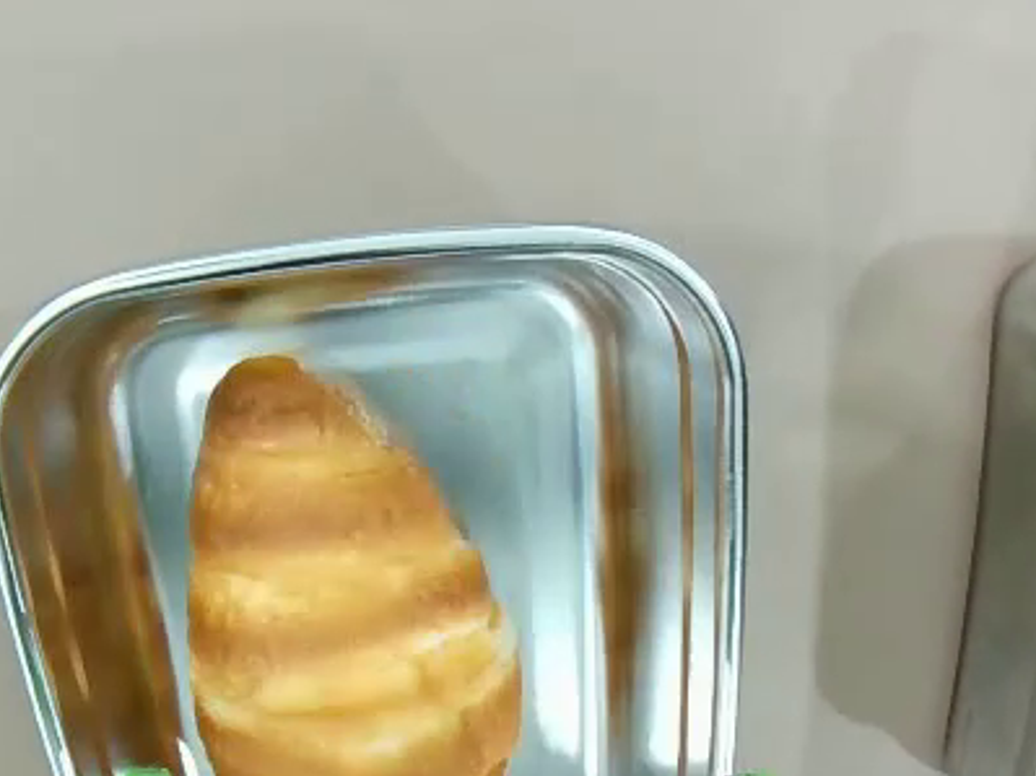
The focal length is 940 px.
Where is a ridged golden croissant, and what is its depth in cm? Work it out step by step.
Pixel: (351, 694)
Endpoints: (190, 659), (518, 659)
Size in the image = 518 - 190 = 328 px
True size ≈ 6.6 cm
Depth = focal length · true size / size in the image = 940 · 6.6 / 328 = 18.9 cm
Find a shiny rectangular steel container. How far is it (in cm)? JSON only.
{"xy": [533, 393], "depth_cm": 20.1}
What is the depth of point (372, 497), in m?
0.176
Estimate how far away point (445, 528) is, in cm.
18.6
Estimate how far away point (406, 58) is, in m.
0.178
